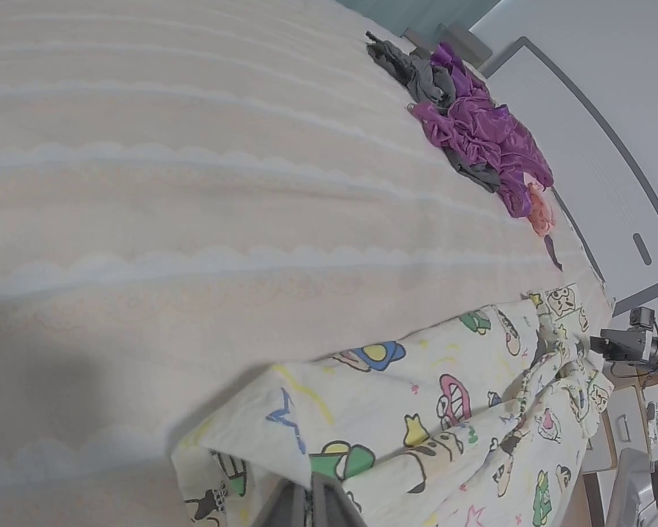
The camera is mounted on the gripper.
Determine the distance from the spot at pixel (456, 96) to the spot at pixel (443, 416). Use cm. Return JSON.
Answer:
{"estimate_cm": 58.4}
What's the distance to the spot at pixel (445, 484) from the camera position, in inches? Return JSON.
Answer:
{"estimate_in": 4.5}
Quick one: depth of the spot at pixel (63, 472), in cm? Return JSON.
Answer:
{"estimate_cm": 6.4}
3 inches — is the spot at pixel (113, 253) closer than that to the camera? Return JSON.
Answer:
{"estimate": false}
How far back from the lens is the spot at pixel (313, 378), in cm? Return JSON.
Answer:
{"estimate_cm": 11.8}
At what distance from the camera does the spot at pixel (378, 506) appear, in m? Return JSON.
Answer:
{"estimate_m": 0.093}
